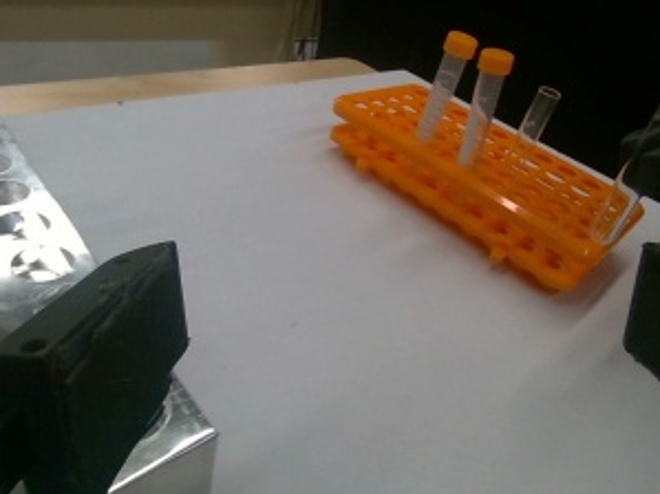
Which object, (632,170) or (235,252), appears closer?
(632,170)

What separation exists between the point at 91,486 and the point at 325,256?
0.26 metres

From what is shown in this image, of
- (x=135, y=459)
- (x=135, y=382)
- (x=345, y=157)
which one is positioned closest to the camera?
(x=135, y=382)

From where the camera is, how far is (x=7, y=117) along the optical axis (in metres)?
0.38

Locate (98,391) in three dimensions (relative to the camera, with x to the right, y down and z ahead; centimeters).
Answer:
(-3.2, 2.0, 6.7)

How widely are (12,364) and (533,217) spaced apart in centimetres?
31.0

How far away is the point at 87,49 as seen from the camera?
1501 mm

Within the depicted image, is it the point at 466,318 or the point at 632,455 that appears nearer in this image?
the point at 632,455

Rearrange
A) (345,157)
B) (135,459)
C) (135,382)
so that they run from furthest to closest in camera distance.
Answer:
(345,157), (135,459), (135,382)

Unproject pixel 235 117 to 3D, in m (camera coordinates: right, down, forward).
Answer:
(-0.087, -0.120, 0.450)

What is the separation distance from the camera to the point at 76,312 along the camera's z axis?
68 millimetres

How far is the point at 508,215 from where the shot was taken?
1.058ft

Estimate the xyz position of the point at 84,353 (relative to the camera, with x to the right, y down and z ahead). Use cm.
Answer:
(-3.2, 1.4, 6.5)

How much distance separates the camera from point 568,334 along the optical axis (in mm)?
303

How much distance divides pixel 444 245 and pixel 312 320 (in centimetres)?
13.3

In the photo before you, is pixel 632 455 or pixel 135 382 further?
pixel 632 455

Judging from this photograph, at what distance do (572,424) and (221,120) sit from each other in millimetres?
366

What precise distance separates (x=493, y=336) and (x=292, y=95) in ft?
1.14

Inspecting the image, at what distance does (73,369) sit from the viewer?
0.06m

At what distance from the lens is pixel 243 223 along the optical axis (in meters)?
0.33

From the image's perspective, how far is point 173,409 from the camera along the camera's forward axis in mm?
136

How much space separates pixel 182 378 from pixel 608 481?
21.1cm

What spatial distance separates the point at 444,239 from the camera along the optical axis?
0.36 metres
